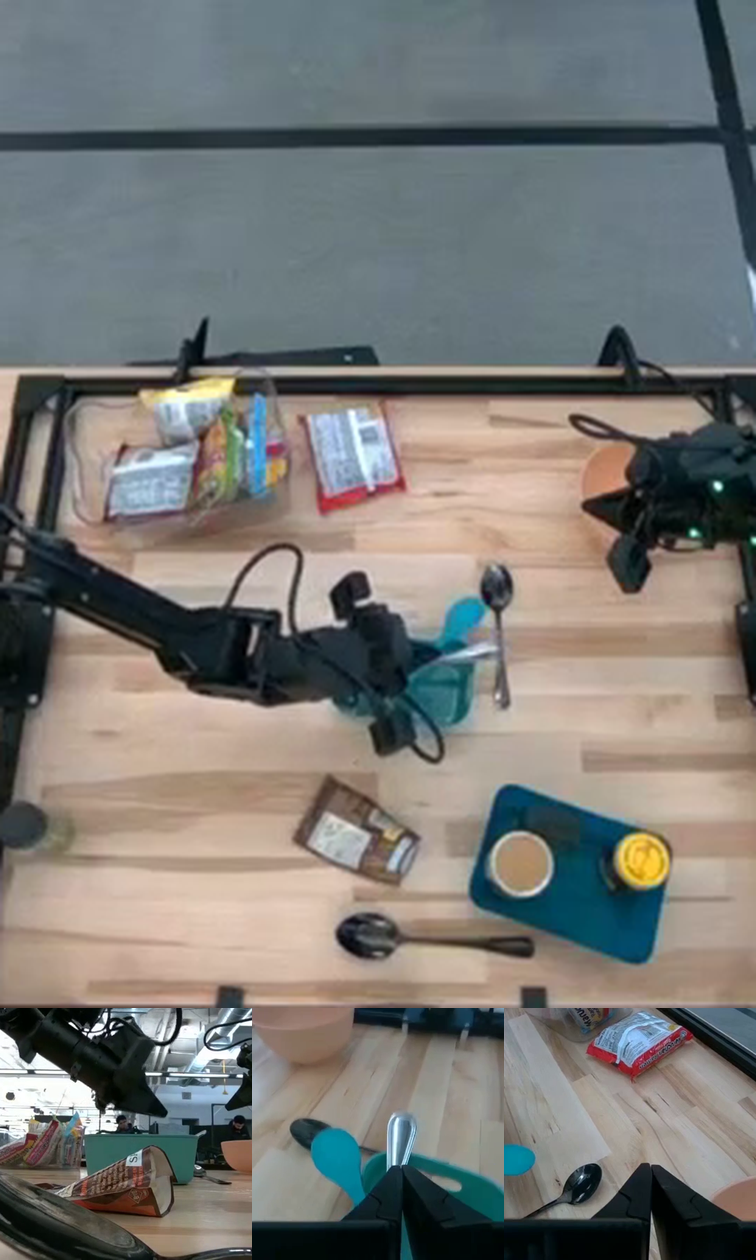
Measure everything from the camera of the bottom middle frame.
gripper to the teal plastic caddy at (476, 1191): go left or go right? right
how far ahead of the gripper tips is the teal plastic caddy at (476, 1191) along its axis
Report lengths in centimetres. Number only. 4.0
